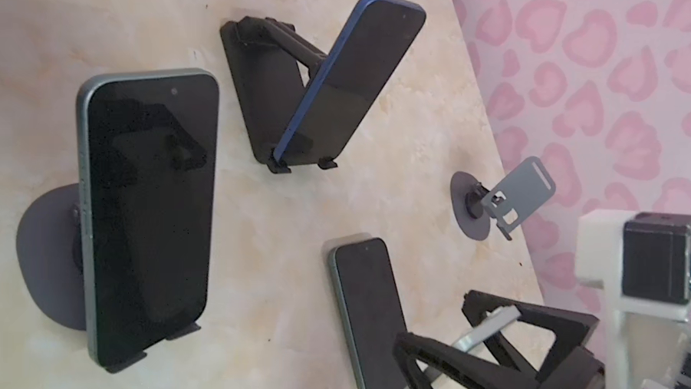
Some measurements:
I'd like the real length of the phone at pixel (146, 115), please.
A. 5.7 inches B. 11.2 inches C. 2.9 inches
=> A. 5.7 inches
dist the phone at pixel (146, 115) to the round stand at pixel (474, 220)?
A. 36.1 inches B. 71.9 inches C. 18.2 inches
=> C. 18.2 inches
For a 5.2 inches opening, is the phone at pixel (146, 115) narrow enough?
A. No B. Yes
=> B. Yes
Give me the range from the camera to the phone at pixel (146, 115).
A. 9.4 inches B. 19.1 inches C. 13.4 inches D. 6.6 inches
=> A. 9.4 inches
